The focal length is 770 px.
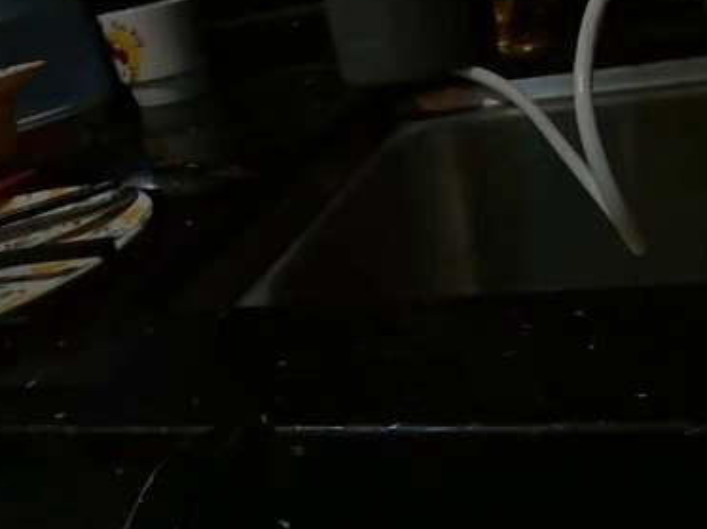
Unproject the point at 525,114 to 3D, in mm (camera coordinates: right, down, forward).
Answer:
(130, -113, 578)

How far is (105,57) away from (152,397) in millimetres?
607

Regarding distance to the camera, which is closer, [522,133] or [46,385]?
[46,385]

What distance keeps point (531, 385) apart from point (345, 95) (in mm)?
438

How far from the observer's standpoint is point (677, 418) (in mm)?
152

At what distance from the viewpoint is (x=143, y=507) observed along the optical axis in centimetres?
8.1

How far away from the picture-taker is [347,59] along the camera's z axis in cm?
60.8

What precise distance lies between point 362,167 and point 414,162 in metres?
0.07

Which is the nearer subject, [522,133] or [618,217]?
[618,217]

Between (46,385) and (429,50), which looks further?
(429,50)

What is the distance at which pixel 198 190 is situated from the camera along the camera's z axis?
0.41 m

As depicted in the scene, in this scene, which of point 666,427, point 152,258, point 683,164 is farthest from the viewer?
point 683,164

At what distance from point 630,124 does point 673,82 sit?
42mm

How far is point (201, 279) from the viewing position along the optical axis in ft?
1.12

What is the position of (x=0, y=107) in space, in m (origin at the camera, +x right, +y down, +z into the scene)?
(-0.225, -0.100, 0.529)

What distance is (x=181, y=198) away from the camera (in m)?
0.40

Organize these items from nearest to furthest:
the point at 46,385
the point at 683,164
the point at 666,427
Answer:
the point at 666,427 < the point at 46,385 < the point at 683,164

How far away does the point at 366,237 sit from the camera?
50.4 cm

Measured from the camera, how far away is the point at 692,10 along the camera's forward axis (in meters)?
0.58

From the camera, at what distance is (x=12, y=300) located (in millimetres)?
307

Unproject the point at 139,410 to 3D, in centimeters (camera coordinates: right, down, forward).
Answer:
(-5.7, 3.9, 20.9)

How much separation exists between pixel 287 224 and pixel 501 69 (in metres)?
0.27

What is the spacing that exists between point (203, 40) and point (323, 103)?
0.657ft
